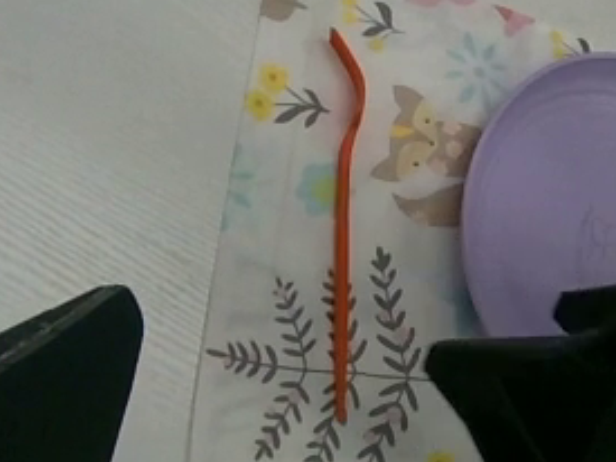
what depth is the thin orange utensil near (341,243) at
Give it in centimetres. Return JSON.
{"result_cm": 39.5}
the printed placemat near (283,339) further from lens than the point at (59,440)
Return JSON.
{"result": true}
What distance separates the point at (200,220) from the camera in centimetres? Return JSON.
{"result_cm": 38.3}
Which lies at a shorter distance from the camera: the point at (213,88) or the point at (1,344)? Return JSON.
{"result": "point at (1,344)"}
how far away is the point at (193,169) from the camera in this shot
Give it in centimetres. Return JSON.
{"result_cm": 38.6}
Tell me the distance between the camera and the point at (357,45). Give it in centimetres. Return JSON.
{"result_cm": 41.7}
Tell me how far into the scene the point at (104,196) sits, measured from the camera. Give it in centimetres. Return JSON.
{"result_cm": 37.4}
